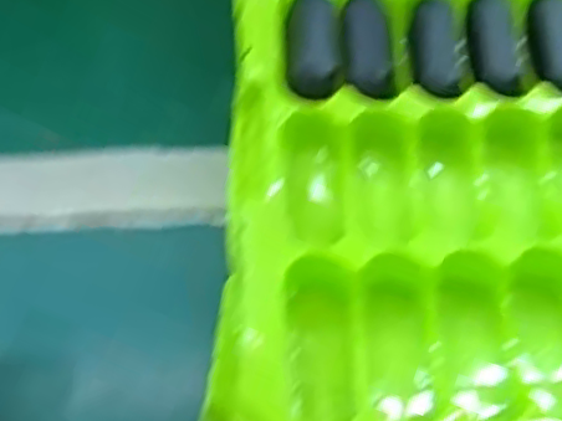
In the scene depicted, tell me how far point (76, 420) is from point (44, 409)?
17 mm

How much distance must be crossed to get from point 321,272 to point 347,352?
0.034 m

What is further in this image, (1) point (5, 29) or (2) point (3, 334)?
(1) point (5, 29)

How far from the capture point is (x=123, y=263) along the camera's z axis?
0.388 meters

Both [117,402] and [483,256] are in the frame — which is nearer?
[483,256]

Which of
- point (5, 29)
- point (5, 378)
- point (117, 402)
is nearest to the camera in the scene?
point (5, 378)

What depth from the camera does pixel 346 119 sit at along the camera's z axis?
0.345 meters

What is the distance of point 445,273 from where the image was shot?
1.030ft

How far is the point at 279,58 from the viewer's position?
360 mm

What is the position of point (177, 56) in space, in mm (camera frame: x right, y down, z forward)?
(-84, -127, 631)

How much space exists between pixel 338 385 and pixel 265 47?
0.529ft

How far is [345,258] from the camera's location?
1.025 feet

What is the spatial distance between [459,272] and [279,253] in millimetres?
76

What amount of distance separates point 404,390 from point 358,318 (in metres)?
0.034

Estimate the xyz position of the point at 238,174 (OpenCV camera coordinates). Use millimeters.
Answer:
(-19, -17, 349)

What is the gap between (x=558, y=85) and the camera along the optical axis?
0.353 metres

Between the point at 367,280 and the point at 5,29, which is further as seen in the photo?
the point at 5,29

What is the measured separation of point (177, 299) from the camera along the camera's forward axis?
0.402 metres

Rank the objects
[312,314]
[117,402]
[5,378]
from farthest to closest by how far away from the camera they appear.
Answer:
[117,402] > [5,378] > [312,314]

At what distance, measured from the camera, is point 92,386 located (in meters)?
0.367

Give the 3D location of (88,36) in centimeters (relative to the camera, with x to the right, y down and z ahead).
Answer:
(-14.2, -13.0, 58.1)

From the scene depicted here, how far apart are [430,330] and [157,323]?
149 millimetres

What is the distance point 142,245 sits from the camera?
396mm
